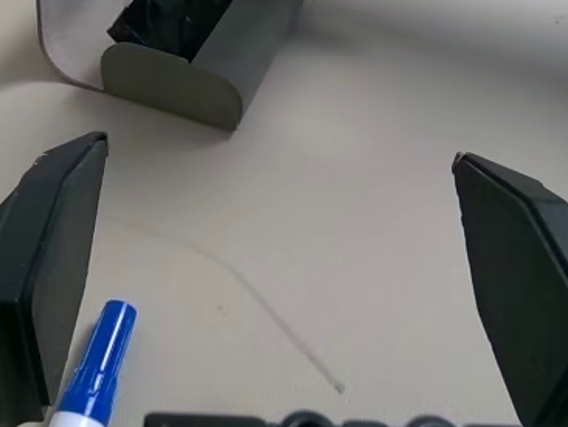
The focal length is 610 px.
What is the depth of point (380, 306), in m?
0.186
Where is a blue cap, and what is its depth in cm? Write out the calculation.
Pixel: (92, 390)
Endpoints: (83, 415), (122, 302)
Size in pixels = √((122 - 83)² + (415 - 302)²) = 120 px
True size ≈ 3.2 cm
Distance from the camera = focal length · true size / size in pixels = 610 · 3.2 / 120 = 16.3 cm
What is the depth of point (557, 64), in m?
0.267
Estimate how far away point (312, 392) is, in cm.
16.9
